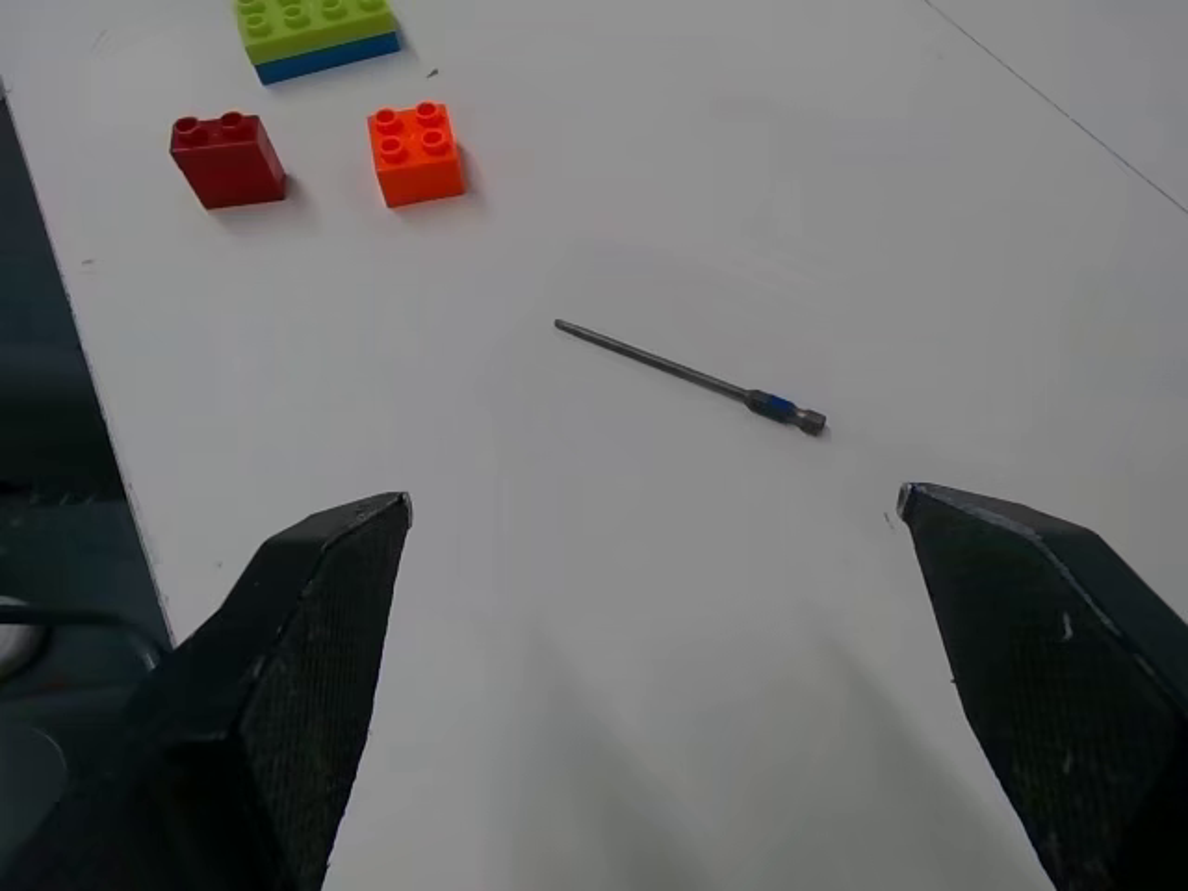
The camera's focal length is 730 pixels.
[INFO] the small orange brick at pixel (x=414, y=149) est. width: 3.1 cm
